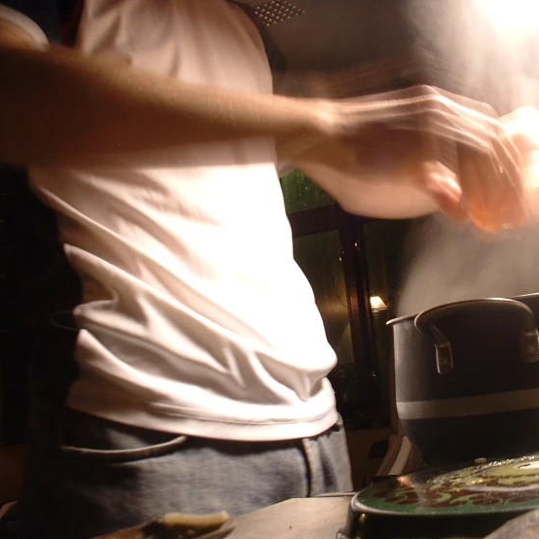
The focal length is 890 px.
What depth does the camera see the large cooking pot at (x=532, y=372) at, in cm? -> 77.5 cm
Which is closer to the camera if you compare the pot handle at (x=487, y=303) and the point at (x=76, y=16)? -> the pot handle at (x=487, y=303)
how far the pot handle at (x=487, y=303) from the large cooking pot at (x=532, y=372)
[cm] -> 7.8 cm
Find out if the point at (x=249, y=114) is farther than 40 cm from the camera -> yep
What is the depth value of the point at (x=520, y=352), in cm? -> 77.5 cm
